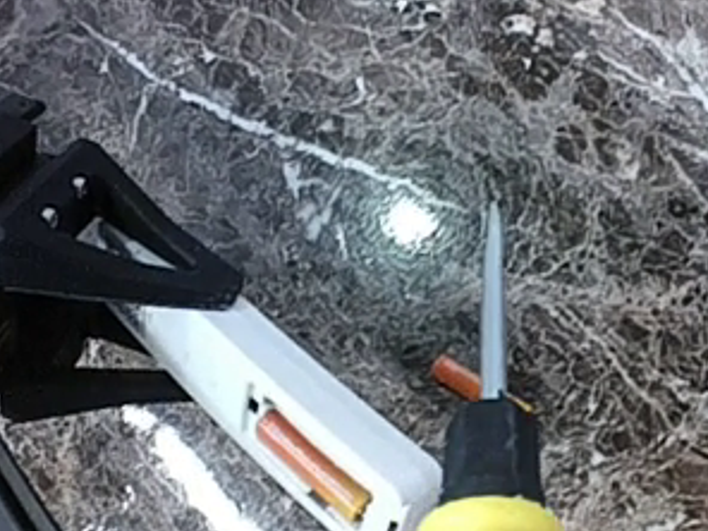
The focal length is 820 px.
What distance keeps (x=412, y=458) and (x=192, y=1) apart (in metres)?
0.324

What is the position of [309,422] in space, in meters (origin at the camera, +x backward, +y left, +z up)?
(-0.231, 0.013, -0.044)

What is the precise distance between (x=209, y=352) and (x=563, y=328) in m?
0.148

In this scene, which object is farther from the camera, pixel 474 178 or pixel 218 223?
pixel 218 223

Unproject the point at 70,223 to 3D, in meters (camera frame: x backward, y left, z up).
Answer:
(-0.256, 0.092, 0.012)

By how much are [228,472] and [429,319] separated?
0.111 metres

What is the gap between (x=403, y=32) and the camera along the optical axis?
395 mm

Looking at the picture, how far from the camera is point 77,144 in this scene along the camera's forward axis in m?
0.269

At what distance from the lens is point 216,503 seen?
34.9 cm

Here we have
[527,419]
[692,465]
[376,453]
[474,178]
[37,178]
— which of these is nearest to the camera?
[527,419]

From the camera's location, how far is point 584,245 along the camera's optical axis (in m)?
0.332

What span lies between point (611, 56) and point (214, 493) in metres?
0.267

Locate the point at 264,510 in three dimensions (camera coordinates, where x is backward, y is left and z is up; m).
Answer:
(-0.341, 0.040, -0.104)

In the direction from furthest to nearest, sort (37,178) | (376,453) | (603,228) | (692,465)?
(603,228)
(692,465)
(37,178)
(376,453)

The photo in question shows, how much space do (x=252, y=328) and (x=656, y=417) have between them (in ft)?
0.527

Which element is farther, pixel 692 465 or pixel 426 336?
pixel 426 336

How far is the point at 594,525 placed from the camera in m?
0.296

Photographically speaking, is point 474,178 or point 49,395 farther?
point 474,178

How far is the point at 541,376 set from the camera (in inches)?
12.62

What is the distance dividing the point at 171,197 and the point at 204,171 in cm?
2.2

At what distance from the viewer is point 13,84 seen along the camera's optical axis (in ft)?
1.573

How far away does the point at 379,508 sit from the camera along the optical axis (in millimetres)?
220

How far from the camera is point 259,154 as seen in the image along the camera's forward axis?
1.309 feet
